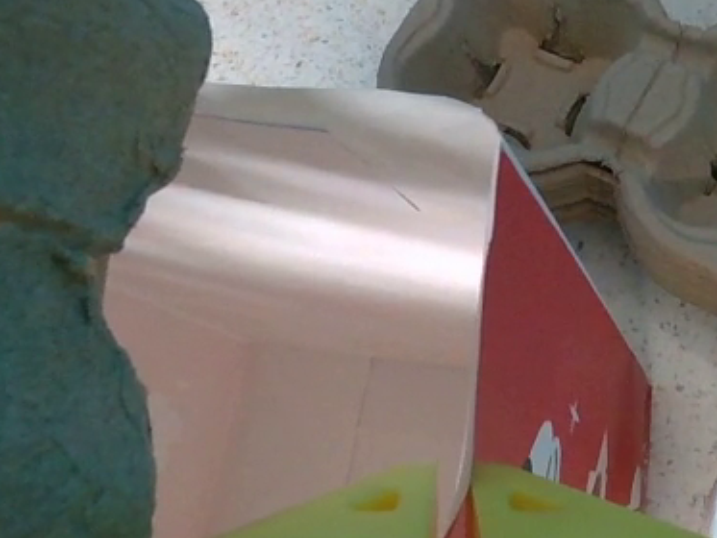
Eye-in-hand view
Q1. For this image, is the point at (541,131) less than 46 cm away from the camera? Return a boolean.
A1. true

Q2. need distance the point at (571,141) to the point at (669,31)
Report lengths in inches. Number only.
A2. 2.2

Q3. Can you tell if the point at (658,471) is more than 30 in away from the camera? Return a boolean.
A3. false

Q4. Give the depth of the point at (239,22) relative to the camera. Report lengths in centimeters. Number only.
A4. 49.1

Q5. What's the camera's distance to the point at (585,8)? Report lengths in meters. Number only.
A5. 0.297

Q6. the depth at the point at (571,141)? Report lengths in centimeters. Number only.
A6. 29.0

